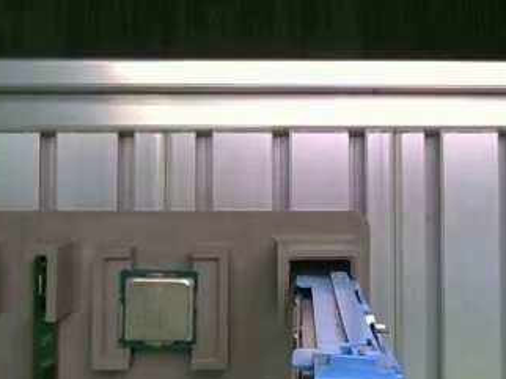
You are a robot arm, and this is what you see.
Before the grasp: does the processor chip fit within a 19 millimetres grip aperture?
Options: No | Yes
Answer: No
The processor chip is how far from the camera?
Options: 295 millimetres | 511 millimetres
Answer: 295 millimetres
